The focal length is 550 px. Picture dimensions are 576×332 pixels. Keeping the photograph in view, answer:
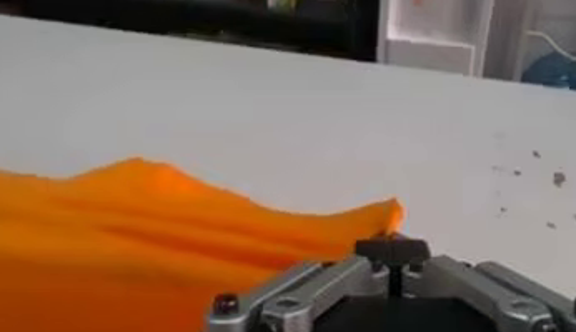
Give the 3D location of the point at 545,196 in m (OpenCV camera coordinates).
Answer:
(0.177, 0.021, 0.358)

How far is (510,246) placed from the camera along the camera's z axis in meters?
0.322

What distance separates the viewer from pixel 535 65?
1.521 m

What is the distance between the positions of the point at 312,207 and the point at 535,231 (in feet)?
0.470

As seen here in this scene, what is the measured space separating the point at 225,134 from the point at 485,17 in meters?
1.151

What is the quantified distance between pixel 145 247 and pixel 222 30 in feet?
5.675

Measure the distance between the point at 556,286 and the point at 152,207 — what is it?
0.787ft

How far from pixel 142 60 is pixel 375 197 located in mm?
301

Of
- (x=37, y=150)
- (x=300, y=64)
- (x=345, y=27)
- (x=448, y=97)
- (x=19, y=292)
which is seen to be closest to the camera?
(x=19, y=292)

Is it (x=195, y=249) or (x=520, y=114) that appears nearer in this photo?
(x=195, y=249)

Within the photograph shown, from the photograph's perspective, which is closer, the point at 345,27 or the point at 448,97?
the point at 448,97

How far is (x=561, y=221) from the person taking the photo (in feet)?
1.106

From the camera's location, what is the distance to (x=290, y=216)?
13.05 inches

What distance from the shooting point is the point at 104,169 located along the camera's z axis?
369 millimetres

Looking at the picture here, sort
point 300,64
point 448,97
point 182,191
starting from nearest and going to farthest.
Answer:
1. point 182,191
2. point 448,97
3. point 300,64

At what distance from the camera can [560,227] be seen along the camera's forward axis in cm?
33.3

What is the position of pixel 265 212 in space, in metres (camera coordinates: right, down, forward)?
(-0.012, 0.027, 0.337)

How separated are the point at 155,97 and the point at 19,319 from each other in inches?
9.52

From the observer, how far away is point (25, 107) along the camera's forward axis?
48.1 cm

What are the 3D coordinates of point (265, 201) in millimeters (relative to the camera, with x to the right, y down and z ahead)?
(-13, 22, 368)

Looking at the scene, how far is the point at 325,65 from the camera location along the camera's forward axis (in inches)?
21.00

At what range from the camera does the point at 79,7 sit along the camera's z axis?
2.167m

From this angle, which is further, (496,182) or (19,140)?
(19,140)
